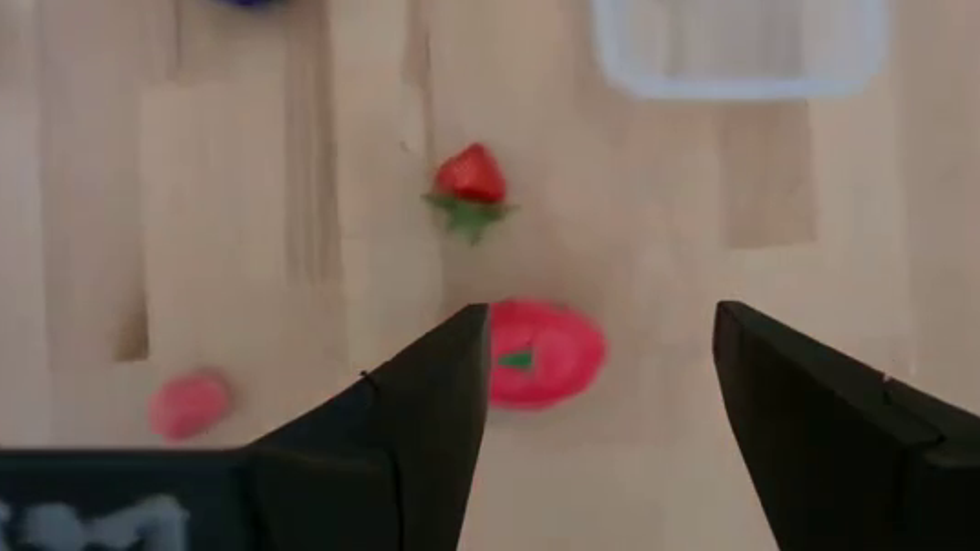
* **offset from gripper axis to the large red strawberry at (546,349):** left by 10 mm, down by 77 mm
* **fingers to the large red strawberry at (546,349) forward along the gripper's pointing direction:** 114 mm
